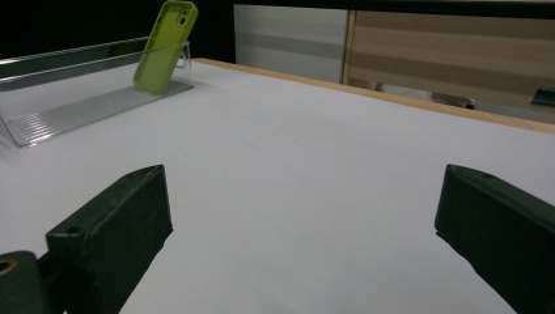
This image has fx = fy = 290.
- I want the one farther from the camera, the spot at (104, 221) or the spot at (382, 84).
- the spot at (382, 84)
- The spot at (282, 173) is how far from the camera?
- 26.8 centimeters
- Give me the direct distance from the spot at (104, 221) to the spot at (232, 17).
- 169.0 centimeters
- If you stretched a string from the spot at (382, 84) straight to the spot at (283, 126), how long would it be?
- 156.8 centimeters
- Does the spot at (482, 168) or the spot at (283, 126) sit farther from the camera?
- the spot at (283, 126)
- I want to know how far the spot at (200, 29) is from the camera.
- 139.6 centimeters
